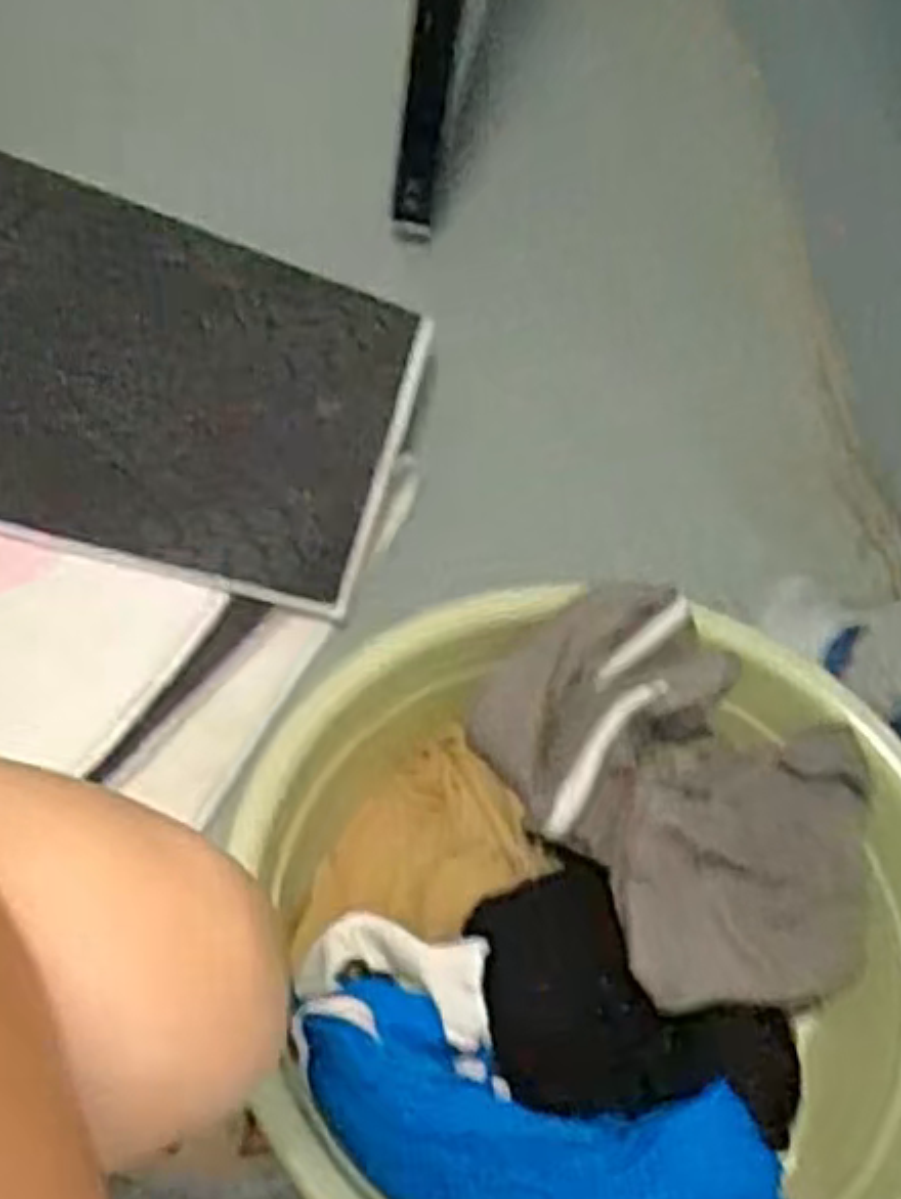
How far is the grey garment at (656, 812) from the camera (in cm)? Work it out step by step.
Opposite edges: (567, 604), (843, 988)
Actual size ~ 25.3 cm
Size in the image = sqrt((843 - 567)**2 + (988 - 604)**2) = 473 px
Focal length ~ 1300 px
Depth = focal length * actual size / size in the image = 1300 * 25.3 / 473 = 69.5 cm
